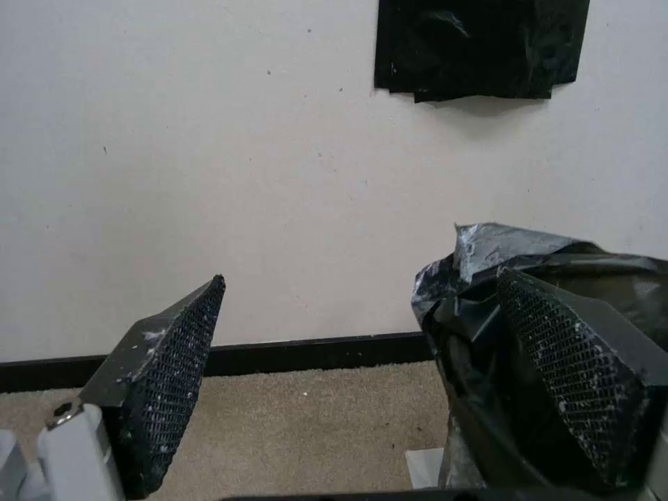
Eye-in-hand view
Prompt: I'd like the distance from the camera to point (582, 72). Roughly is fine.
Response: Estimated at 51 cm.

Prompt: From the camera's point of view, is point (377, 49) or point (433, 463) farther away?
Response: My answer is point (433, 463).

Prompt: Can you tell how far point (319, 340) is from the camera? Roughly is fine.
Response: It's roughly 66 cm from the lens.

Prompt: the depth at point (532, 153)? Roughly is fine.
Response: It's about 55 cm away.

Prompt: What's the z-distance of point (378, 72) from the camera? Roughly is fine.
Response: Estimated at 49 cm.

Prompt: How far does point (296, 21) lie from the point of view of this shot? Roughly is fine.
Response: Point (296, 21) sits about 44 cm away.

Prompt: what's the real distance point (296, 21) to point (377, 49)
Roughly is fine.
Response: Estimated: 12 cm.

